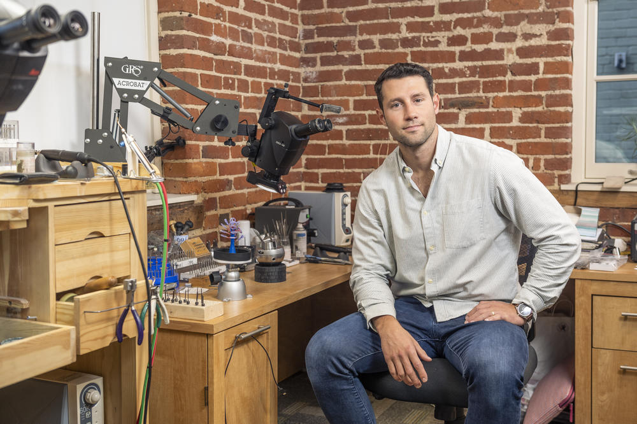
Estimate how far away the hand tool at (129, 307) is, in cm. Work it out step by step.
Edge pixels: (130, 278), (121, 342)
True size across the line of sight ≈ 14.8 cm
Size in the image = √((130 - 121)² + (342 - 278)²) = 65 px
Focal length ≈ 640 px
Depth = focal length × true size / size in the image = 640 × 14.8 / 65 = 145.7 cm
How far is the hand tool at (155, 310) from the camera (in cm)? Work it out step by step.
Edge pixels: (153, 285), (166, 324)
True size across the line of sight ≈ 10.1 cm
Size in the image = √((166 - 153)² + (324 - 285)²) = 41 px
Depth = focal length × true size / size in the image = 640 × 10.1 / 41 = 157.7 cm
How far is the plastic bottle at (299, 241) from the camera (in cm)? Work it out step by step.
Edge pixels: (299, 222), (300, 259)
True size across the line of sight ≈ 16.5 cm
Size in the image = √((300 - 299)² + (259 - 222)²) = 37 px
Depth = focal length × true size / size in the image = 640 × 16.5 / 37 = 285.4 cm
